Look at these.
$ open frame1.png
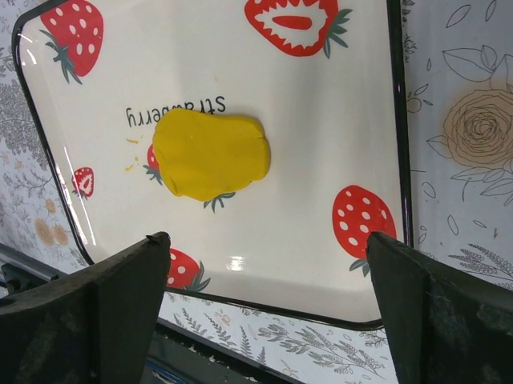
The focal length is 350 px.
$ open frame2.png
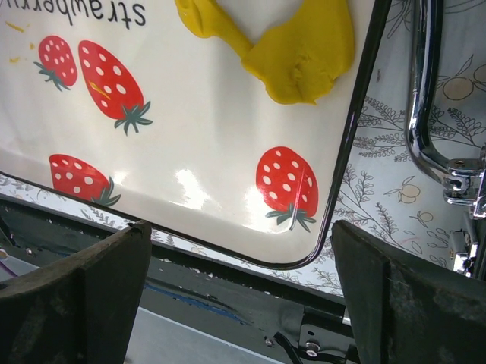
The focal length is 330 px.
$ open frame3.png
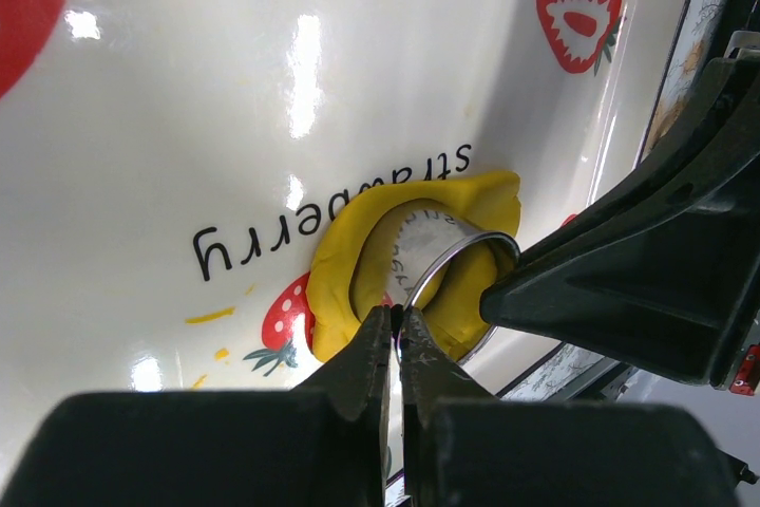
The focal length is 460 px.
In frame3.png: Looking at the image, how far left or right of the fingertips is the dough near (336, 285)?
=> left 2.0 cm
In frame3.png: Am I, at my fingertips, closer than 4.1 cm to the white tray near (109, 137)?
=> no
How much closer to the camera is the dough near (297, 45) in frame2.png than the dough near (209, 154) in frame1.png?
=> 11.4 cm
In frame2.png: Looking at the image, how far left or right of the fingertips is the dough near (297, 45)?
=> right 2.6 cm
